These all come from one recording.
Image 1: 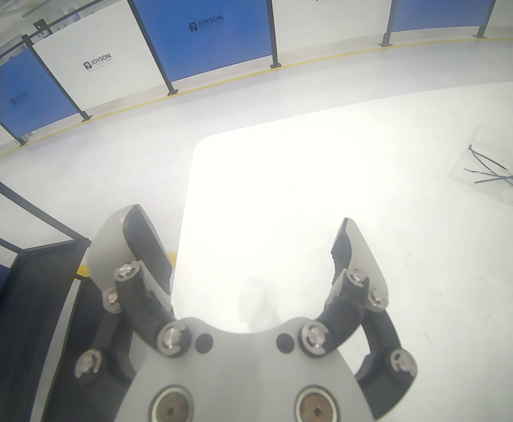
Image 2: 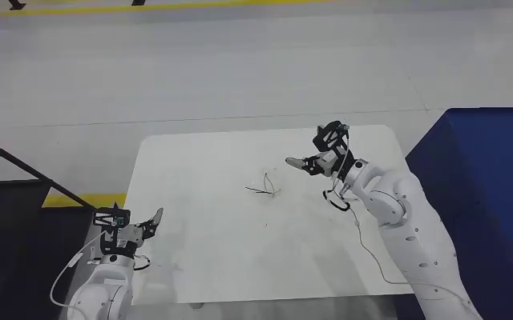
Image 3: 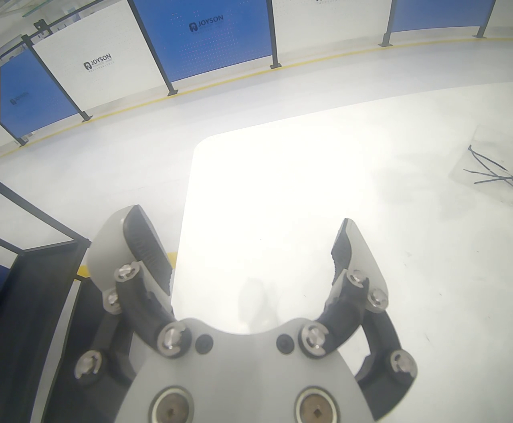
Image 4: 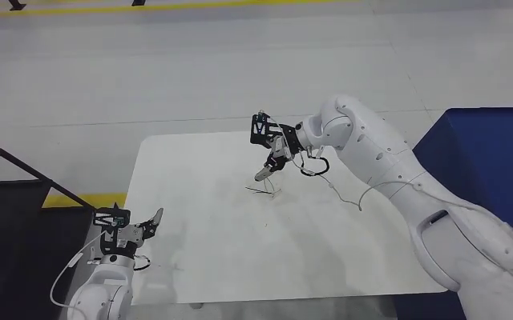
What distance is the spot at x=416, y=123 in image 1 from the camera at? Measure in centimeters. Roughly 35.1 centimeters
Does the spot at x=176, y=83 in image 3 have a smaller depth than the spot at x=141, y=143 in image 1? No
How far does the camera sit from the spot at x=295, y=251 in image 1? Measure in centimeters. Roughly 25.9 centimeters
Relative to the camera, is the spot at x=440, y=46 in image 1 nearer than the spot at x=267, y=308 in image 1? No
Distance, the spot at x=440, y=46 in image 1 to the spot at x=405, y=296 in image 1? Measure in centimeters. Roughly 362.3 centimeters
